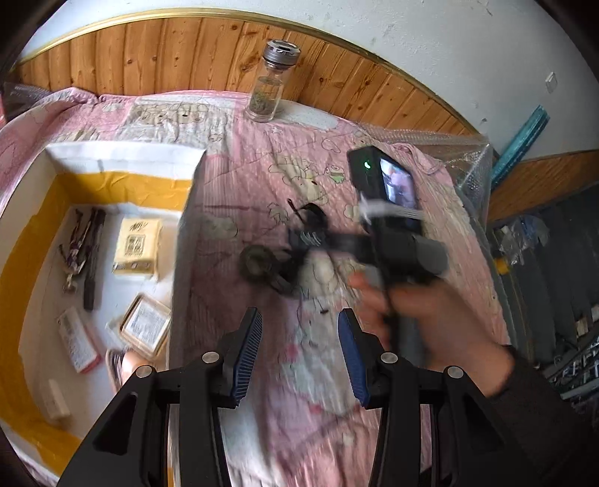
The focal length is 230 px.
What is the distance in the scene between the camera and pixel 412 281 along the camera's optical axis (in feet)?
0.563

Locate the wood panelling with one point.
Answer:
[187,56]

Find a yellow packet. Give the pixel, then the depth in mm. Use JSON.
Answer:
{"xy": [137, 247], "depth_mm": 199}

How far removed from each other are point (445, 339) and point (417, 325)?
0.094ft

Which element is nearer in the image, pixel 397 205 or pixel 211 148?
pixel 397 205

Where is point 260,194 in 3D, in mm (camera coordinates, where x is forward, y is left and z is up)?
(322, 56, 85)

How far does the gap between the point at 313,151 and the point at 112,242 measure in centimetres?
37.7

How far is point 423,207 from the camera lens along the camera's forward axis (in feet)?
1.574

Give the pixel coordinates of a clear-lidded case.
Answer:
[146,326]

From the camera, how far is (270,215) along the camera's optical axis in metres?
0.309

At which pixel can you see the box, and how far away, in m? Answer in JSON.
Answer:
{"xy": [123, 157], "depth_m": 0.159}

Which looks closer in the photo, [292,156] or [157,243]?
[157,243]

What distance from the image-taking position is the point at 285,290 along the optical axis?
0.267m

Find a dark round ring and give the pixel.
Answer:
(256, 262)

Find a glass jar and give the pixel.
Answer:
[271,82]

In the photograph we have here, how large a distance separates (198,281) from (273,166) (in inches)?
8.83

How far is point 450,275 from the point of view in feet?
1.329

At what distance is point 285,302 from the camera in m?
0.260

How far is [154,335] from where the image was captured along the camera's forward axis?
0.507 feet

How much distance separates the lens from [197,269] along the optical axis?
0.240 metres

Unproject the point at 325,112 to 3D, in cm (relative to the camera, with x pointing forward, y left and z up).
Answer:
(47.9, -6.4, 33.9)

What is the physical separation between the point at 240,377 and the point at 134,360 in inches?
5.72

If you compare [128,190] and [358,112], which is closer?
[128,190]
